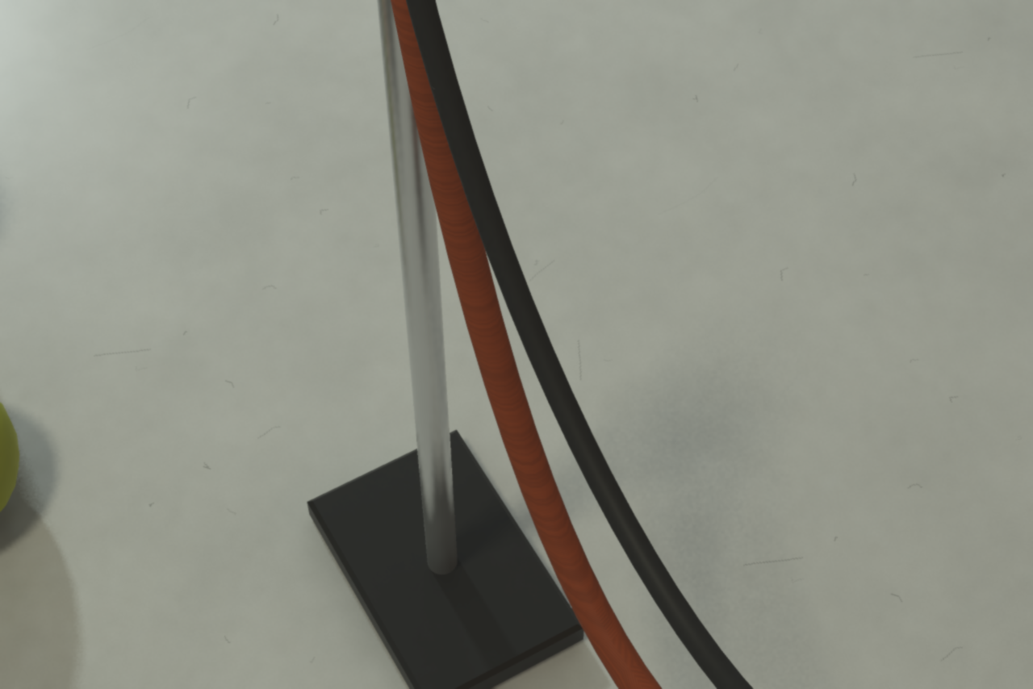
Prompt: How much distance separates the camera from the surface at [508, 449], in centimetres?
Response: about 56.1 cm

Prompt: The surface at [458, 650] or the surface at [191, 282]: which one is farther away from the camera?
Response: the surface at [191, 282]

Prompt: what depth is the surface at [431, 535] at
Report lengths in centimetres.
Response: about 72.3 cm

Prompt: How far off is the surface at [495, 193] from whoever took this picture, in centimetres?
Response: about 87.8 cm

Prompt: Which of the surface at [520, 73] and the surface at [703, 507] is the camera farther from?
Response: the surface at [520, 73]

Prompt: Please estimate how far the surface at [520, 73] lies from the surface at [508, 449]. Report lengths in centimetres.
Response: about 39.6 cm

Prompt: How far are the surface at [191, 282] and the surface at [431, 535] from each other, in centimetres?
Response: about 20.0 cm

